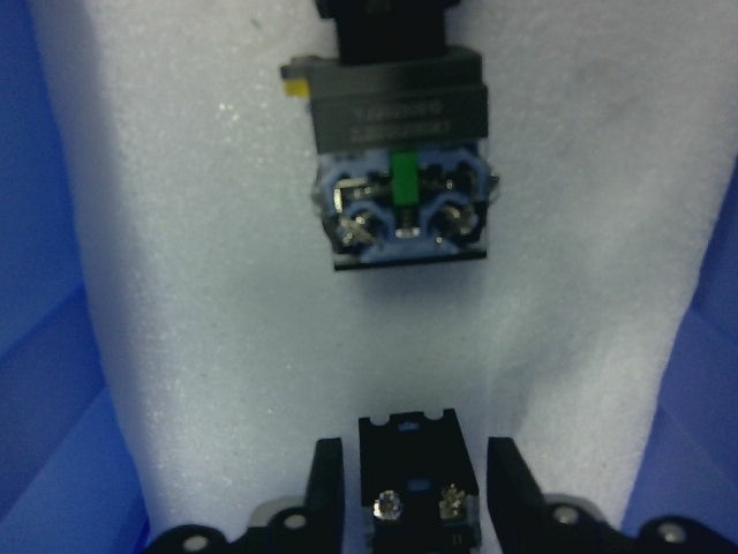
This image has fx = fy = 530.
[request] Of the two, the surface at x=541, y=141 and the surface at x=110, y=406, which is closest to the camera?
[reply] The surface at x=541, y=141.
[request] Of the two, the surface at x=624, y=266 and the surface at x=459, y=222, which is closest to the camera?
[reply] The surface at x=459, y=222.
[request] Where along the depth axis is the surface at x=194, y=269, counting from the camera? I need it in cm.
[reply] 14.0 cm.
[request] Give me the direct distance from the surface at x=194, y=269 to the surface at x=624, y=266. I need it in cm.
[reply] 11.5 cm.
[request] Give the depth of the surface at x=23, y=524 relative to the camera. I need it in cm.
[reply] 12.5 cm.
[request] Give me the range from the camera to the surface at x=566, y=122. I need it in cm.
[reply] 12.9 cm.
